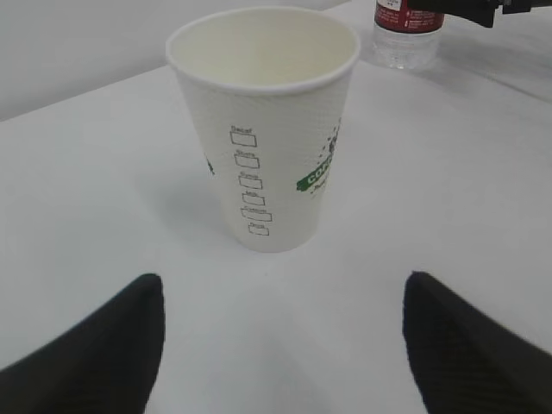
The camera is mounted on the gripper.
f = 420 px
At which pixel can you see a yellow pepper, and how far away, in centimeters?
This photo doesn't show any yellow pepper.
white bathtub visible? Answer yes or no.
no
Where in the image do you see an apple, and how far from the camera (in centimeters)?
I can't spot any apple.
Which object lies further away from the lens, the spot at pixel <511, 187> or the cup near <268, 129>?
The spot at pixel <511, 187>.
